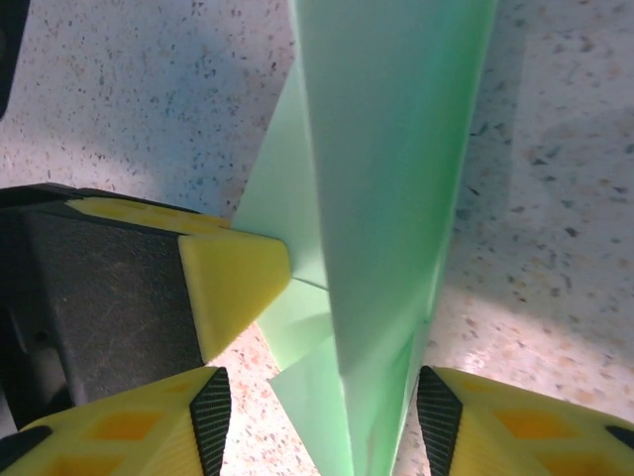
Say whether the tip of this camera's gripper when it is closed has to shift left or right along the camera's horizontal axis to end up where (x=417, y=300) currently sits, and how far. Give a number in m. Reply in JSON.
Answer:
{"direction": "right", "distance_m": 0.028}

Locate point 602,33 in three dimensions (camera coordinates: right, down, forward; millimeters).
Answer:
(66, -49, 89)

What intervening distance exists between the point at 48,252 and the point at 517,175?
0.119 metres

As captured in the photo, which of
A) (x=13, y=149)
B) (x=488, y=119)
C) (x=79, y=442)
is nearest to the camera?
(x=79, y=442)

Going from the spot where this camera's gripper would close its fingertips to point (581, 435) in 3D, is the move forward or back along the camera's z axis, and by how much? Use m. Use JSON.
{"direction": "back", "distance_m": 0.034}

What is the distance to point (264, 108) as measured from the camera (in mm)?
145

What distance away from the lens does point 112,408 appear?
0.230 ft

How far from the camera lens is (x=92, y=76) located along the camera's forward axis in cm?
20.1

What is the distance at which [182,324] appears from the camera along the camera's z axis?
9.9 cm

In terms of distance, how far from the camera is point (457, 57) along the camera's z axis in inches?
3.79

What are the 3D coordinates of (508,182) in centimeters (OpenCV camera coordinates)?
(5.2, -1.6, 10.5)

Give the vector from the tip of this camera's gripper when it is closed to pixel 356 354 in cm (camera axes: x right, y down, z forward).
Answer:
(0.9, -0.3, 1.7)

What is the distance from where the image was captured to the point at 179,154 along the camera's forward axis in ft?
0.574

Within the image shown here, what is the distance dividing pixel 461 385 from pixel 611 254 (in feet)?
0.178

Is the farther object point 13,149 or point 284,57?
point 13,149

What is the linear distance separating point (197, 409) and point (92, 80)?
0.651 feet

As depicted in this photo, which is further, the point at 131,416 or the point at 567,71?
the point at 567,71

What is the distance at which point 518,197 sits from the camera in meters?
0.105

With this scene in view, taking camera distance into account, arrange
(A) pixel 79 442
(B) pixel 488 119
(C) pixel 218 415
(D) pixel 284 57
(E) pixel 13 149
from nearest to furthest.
(A) pixel 79 442 < (C) pixel 218 415 < (B) pixel 488 119 < (D) pixel 284 57 < (E) pixel 13 149

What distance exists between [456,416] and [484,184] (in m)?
0.065

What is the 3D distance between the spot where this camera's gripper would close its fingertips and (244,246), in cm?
4.4

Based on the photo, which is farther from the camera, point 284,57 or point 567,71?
point 284,57

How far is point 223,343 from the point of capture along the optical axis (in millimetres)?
105

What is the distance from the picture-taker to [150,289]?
0.095 m

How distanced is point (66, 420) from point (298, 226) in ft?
0.253

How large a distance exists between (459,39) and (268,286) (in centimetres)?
8.5

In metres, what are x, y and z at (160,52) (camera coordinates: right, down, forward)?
(-0.070, -0.084, 0.170)
